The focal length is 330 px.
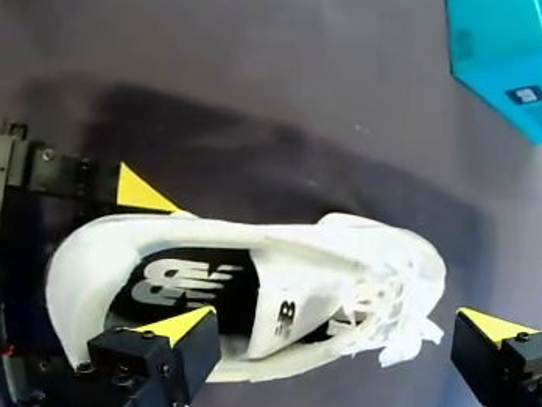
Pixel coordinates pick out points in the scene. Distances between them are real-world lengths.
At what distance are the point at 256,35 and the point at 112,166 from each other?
15.5 cm

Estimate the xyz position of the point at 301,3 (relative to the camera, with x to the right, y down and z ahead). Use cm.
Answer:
(1.9, -17.6, 25.2)

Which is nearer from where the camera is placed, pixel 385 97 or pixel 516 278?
pixel 385 97

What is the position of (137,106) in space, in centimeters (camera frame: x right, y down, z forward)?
(-8.9, -6.1, 19.5)

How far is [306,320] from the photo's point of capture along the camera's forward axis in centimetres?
15.4

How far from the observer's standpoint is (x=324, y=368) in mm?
256

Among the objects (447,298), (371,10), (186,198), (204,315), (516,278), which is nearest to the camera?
(204,315)

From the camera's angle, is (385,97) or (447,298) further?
(447,298)

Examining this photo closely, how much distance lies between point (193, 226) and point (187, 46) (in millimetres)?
143

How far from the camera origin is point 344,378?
26.5 centimetres

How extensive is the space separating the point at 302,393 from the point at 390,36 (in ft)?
1.186

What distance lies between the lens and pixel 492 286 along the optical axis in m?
0.402

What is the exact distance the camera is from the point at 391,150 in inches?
11.71

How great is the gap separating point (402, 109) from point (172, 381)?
314 mm

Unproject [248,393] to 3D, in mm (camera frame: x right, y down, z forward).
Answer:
(-24, 145, 223)

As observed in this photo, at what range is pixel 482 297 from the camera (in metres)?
0.383

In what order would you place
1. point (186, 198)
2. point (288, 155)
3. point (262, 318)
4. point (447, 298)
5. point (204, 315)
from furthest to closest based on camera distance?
1. point (447, 298)
2. point (288, 155)
3. point (186, 198)
4. point (262, 318)
5. point (204, 315)

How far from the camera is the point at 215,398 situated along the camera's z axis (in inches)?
8.31

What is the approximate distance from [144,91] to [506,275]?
21.91 inches

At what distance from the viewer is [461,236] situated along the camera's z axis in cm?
35.4

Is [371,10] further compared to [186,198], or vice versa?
[371,10]

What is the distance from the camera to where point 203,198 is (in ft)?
0.709

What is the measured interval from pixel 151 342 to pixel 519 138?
0.636 meters
